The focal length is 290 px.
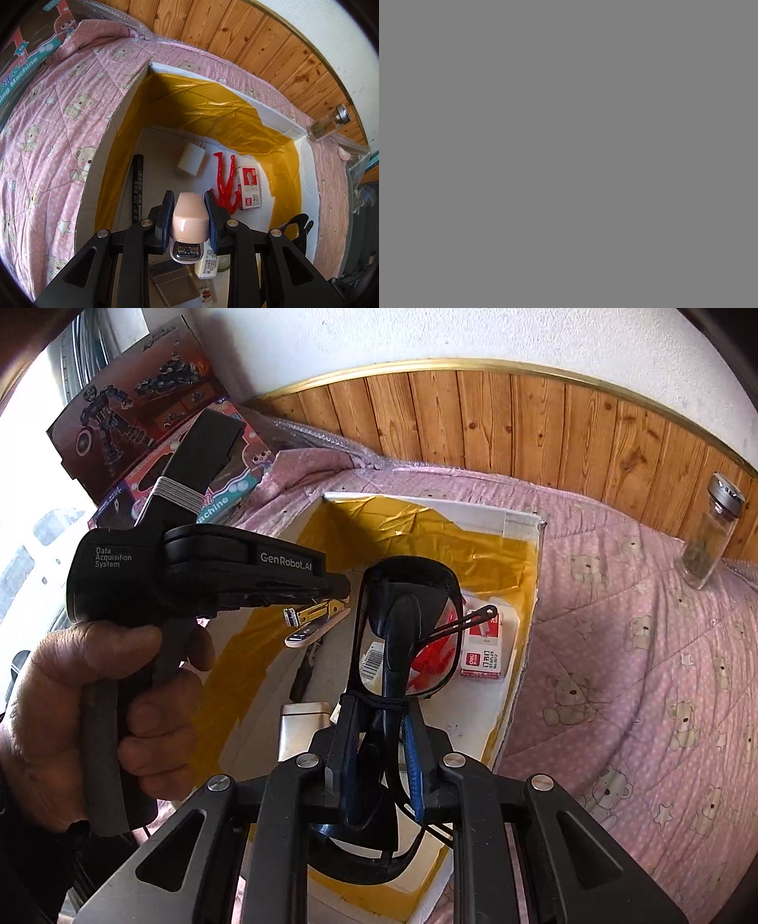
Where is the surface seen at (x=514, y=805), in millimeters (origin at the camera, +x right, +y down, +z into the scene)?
(37, 49, 63)

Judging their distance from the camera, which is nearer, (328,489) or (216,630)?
(216,630)

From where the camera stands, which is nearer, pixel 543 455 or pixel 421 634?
pixel 421 634

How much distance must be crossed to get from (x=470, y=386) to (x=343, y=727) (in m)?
0.53

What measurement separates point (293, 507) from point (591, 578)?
1.709 ft

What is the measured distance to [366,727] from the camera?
4.44 inches

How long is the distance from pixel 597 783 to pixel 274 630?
340mm

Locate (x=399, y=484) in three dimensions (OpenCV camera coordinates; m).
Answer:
(0.038, -0.268, 0.495)

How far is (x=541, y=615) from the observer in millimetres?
284

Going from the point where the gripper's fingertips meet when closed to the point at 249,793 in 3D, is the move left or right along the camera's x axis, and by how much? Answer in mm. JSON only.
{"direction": "left", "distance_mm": 38}

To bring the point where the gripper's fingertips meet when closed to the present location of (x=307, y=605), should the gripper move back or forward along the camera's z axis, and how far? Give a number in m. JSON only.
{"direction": "forward", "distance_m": 0.062}

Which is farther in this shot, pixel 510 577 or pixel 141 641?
pixel 510 577

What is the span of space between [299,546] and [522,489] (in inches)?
18.27

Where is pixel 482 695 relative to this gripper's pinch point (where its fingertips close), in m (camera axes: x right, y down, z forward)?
(0.093, 0.025, 0.120)

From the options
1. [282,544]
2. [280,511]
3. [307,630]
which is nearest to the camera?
[282,544]

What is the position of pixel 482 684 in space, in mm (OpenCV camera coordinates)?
(95, 52, 255)

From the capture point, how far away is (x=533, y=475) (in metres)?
0.42

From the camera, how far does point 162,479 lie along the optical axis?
8.4 cm

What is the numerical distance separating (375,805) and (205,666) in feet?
0.34

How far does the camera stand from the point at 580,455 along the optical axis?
13.38 inches

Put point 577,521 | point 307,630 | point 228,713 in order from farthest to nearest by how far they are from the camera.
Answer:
point 577,521 → point 228,713 → point 307,630

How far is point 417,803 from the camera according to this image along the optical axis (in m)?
0.07

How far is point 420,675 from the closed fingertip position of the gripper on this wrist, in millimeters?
141

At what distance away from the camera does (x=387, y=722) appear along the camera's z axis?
0.11 metres

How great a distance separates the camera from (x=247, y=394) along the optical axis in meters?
0.52

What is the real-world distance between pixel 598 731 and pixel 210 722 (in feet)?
1.16

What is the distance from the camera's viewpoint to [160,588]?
0.09 meters
